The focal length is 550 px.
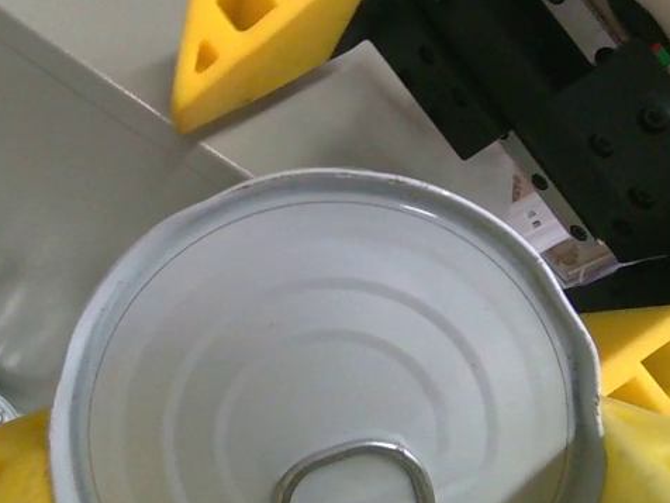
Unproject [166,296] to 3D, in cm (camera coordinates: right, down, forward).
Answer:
(-2.2, 0.6, 7.1)

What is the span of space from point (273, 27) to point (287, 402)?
0.265ft

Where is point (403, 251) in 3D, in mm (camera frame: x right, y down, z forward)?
(9, 0, 72)

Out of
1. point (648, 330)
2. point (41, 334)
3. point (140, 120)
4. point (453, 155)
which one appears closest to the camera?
point (648, 330)

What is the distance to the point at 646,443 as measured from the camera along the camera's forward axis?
0.074m

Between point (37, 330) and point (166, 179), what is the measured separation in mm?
155

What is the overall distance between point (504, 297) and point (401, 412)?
0.066 ft

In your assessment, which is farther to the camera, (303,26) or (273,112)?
(273,112)

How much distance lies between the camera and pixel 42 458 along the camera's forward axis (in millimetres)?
74

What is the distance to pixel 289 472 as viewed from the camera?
0.227 ft

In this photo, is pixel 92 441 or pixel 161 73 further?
pixel 161 73

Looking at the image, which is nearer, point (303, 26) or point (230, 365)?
point (230, 365)

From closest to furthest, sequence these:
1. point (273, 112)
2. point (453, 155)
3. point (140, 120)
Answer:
point (140, 120)
point (273, 112)
point (453, 155)

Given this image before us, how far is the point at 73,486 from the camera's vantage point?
0.220 feet

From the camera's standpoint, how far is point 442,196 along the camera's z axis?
7.2cm

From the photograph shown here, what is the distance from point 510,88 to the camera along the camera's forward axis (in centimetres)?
14.6

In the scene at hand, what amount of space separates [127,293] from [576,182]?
12.3 centimetres

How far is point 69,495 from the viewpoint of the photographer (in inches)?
2.63

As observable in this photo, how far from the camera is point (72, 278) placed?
0.710 ft

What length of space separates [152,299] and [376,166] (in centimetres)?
12.0

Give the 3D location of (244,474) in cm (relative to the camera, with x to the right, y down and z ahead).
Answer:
(-1.1, 2.8, 6.9)

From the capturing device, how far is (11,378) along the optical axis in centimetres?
33.1
